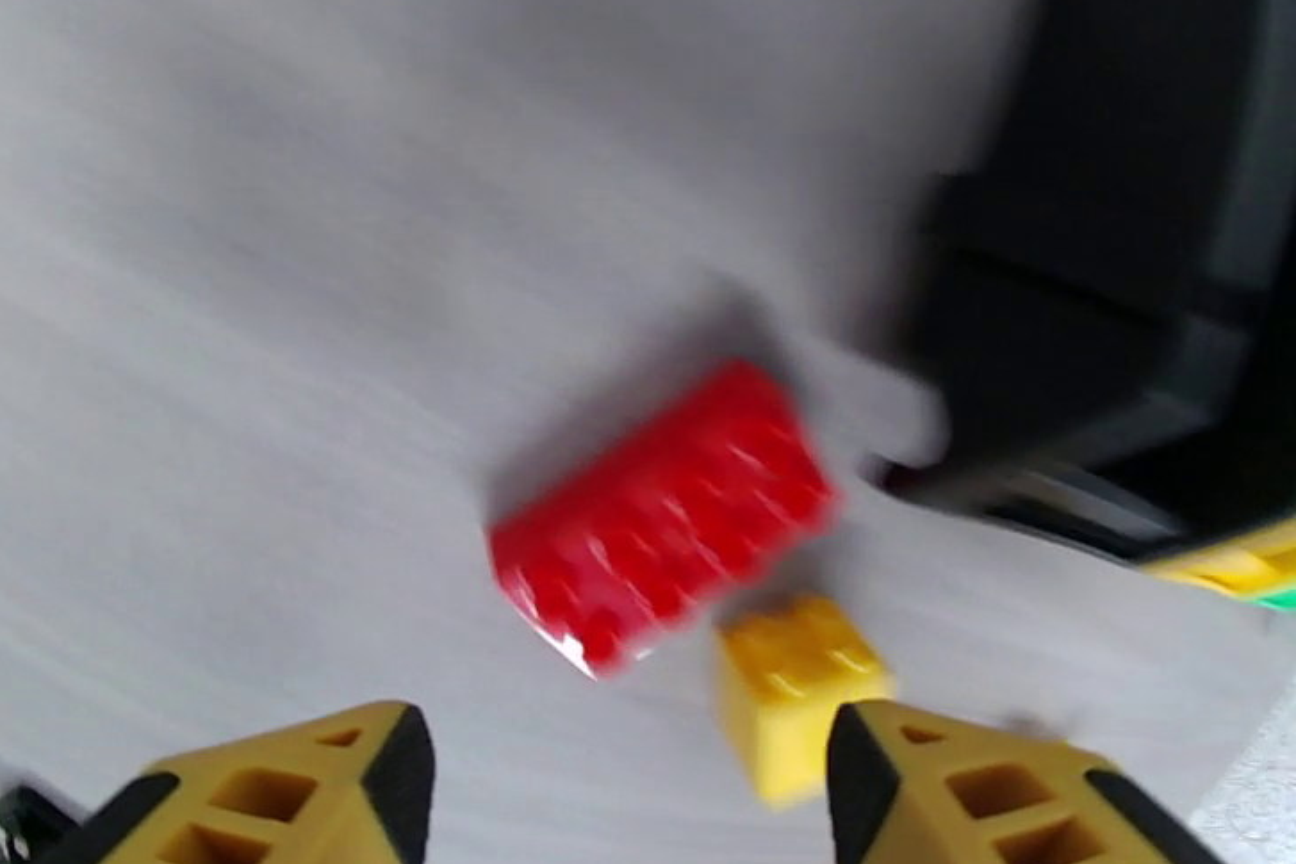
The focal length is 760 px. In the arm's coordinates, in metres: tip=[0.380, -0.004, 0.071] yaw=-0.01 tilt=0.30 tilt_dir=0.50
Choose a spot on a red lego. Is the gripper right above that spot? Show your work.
Red lego: at (699, 499)
Where the gripper would land: (555, 593)
Error right in the image ≈ 0.026 m
Error up in the image ≈ 0.015 m
Image right, in the arm's axes = (cos(yaw), sin(yaw)) = (cos(-0.01), sin(-0.01)) = (1.000, -0.010)
Image up, in the arm's axes = (-sin(yaw), cos(yaw)) = (0.010, 1.000)
Move = error right × image right + error up × image up = 0.026 × (1.000, -0.010) + 0.015 × (0.010, 1.000) = (0.026, 0.015) m
New position = tip + move = (0.380, -0.004) + (0.026, 0.015) = (0.406, 0.011) m
Length of the move = √(0.026² + 0.015²) = 0.030 m
Lined up (within 0.02 m)? 0.030 ≥ 0.02, so no
